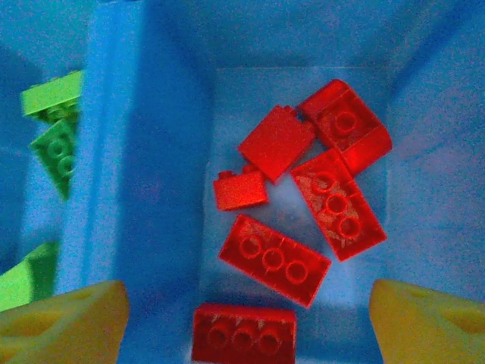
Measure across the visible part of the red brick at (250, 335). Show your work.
True size ≈ 6.2 cm
Endpoints: (193, 332), (296, 338)
Size in pixels = √((296 - 193)² + (338 - 332)²) = 103 px
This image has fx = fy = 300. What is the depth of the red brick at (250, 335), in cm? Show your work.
Depth = focal length · true size / size in pixels = 300 · 6.2 / 103 = 18.1 cm
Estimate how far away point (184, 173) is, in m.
0.174
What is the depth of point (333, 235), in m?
0.184
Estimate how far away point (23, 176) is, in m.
0.237
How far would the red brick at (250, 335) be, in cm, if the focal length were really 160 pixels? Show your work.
Depth = focal length · true size / size in pixels = 160 · 6.2 / 103 = 9.6 cm
